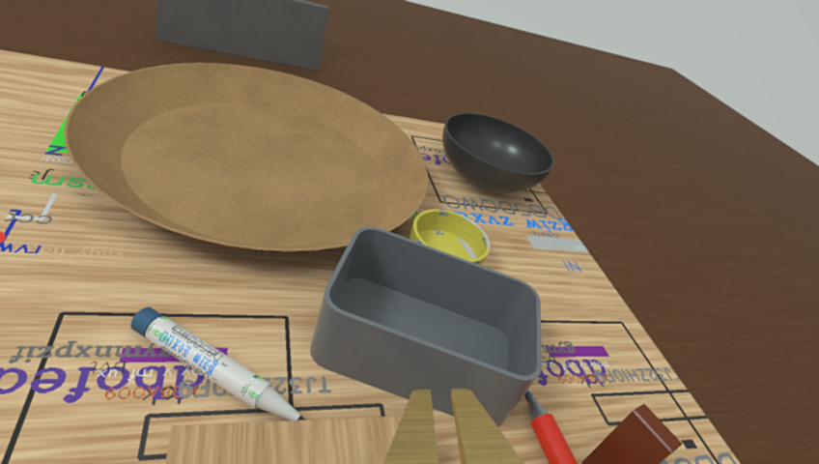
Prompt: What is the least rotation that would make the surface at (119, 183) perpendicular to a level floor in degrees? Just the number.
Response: 53

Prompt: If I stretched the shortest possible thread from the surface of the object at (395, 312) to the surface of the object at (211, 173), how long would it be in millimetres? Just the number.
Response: 5

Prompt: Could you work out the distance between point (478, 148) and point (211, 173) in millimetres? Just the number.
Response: 275

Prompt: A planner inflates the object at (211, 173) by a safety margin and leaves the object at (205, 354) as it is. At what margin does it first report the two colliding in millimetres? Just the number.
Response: 46

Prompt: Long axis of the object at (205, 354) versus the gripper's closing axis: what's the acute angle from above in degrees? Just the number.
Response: 26

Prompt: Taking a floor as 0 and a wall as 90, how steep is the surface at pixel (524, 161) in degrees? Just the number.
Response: 51

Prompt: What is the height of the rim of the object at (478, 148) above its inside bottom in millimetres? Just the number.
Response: 42

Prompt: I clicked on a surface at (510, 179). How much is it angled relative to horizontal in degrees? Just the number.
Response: 80

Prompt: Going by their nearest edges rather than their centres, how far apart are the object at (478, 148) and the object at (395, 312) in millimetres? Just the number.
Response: 148

